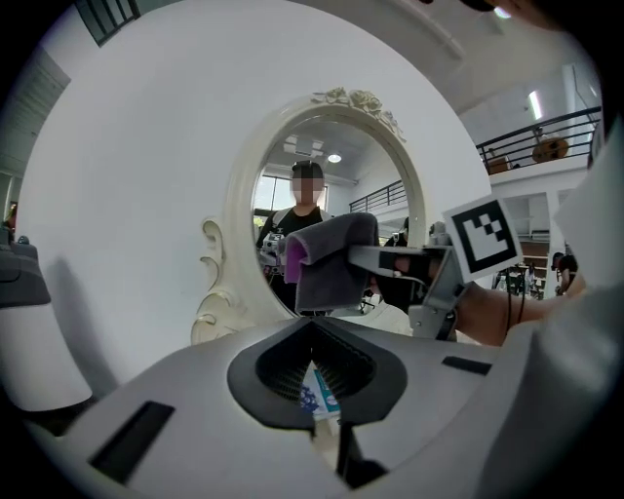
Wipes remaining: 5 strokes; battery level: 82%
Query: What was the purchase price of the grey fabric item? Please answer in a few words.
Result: The photo cannot show that.
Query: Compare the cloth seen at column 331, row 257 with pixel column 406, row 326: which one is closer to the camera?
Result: The cloth seen at column 331, row 257
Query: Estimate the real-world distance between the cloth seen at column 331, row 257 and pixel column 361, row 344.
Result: 12.9 centimetres
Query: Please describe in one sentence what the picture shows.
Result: A gripper-mounted camera views a grey and purple cloth held in front of an ornate mirror, in which a person is reflected.
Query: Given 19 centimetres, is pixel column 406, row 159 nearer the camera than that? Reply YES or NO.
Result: NO
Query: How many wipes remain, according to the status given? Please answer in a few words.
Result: 5 strokes
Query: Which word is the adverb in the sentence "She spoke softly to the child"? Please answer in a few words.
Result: The adverb is "softly".
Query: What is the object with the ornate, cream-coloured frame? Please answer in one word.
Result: Mirror
